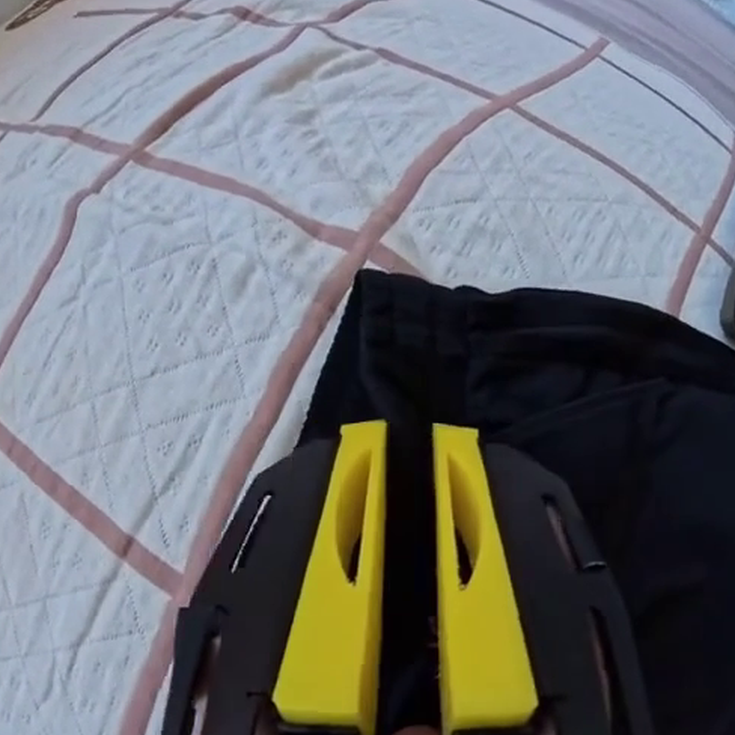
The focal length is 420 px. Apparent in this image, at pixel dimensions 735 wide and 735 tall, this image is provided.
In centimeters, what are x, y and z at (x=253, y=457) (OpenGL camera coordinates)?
(-5.0, -3.7, -17.9)

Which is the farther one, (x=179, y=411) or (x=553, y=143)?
(x=553, y=143)

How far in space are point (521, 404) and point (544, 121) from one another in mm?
227

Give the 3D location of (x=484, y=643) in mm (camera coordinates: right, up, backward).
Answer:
(19, -45, -57)

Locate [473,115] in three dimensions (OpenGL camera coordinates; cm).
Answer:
(6.6, 17.7, -26.7)

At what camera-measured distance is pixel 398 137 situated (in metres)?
0.251

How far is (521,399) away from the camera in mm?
183

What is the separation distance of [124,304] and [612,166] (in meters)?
0.320

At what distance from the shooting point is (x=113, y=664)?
14.2cm

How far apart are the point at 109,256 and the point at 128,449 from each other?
112 mm

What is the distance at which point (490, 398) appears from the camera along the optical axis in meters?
0.184

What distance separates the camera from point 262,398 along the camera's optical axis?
0.189 meters

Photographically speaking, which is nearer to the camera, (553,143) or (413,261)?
(413,261)

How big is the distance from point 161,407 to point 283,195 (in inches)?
5.06

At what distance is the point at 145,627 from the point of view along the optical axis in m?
0.151

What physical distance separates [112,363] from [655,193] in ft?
1.183

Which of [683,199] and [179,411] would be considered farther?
[683,199]

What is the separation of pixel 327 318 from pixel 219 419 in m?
0.068

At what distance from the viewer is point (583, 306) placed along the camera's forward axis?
7.52 inches

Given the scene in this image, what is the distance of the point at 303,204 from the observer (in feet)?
0.746

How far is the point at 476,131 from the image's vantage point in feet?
0.853
